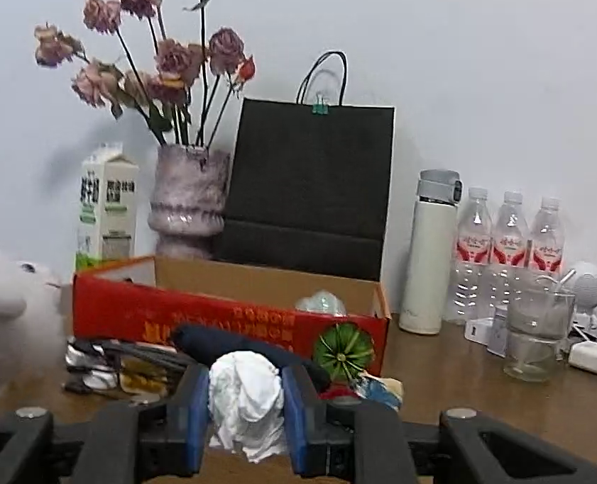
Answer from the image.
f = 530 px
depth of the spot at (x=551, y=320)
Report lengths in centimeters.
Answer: 54.8 cm
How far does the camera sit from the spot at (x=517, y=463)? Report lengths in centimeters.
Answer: 7.9 cm
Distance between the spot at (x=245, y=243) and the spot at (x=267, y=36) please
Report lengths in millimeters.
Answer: 390 mm
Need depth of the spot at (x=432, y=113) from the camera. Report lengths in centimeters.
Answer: 86.7 cm
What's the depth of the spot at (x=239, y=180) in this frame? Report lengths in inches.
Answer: 32.8 in
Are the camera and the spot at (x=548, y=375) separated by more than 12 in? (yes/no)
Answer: yes
